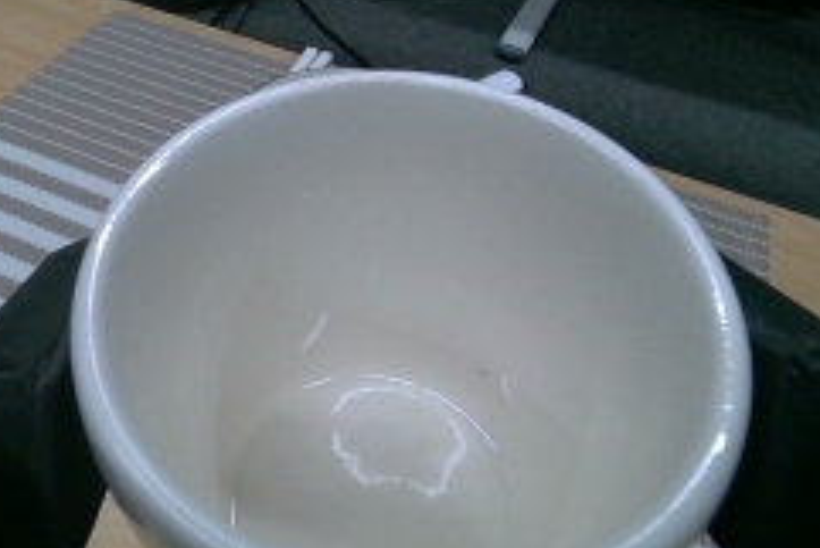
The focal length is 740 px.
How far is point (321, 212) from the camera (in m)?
0.102
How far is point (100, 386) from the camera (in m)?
0.067
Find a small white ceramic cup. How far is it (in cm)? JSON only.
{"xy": [410, 335], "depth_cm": 11.5}
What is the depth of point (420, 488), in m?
0.101
